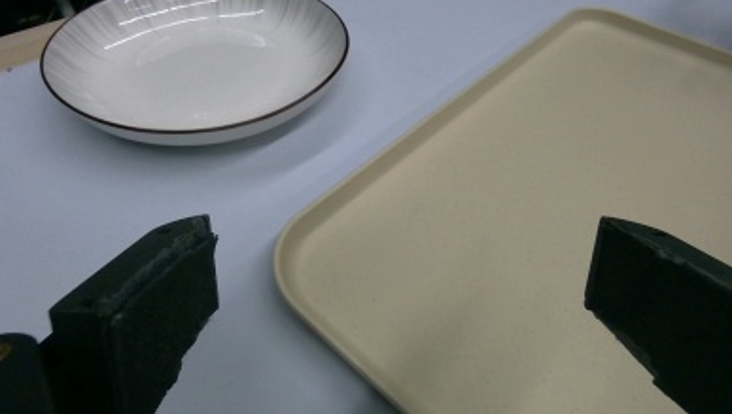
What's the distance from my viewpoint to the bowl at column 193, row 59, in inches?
approx. 11.4in

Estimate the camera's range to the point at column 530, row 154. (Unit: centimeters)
approx. 25.1cm

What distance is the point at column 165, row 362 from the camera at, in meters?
approx. 0.071m

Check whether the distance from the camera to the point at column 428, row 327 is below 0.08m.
no

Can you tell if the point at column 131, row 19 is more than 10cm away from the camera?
yes

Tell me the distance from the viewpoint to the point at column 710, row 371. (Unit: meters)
approx. 0.067m

